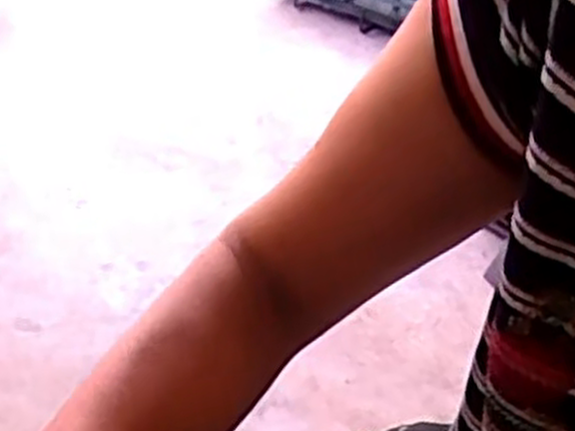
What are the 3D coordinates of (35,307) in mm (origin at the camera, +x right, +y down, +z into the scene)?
(-429, 159, 1313)

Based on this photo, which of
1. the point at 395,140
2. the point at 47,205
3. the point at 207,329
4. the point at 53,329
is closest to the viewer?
the point at 395,140

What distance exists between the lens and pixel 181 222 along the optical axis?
155.3 centimetres

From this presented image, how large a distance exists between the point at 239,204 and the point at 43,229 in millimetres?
393

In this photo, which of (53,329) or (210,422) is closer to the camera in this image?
(210,422)

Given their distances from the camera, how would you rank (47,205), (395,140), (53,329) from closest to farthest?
(395,140) → (53,329) → (47,205)

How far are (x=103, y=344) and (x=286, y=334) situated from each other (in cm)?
95.6

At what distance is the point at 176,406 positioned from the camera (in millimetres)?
350

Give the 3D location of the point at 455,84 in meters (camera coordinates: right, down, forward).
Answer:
(0.055, -0.045, 0.300)

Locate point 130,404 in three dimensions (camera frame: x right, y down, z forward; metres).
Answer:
(-0.067, 0.082, 0.338)

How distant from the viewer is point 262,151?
1733 millimetres

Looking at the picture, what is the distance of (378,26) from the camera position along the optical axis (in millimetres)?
2110

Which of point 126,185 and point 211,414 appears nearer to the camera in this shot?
point 211,414

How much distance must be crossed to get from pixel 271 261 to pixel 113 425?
0.10m

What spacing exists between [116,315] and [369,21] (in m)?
1.12

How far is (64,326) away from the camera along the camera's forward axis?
1.29 m

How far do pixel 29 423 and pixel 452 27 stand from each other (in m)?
1.02

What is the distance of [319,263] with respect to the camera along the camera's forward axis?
355 millimetres

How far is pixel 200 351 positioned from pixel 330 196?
9.0 centimetres

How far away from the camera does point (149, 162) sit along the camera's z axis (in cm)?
170.9

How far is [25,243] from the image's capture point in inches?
56.75

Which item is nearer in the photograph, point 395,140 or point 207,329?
point 395,140

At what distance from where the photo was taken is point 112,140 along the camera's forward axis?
1.73 m
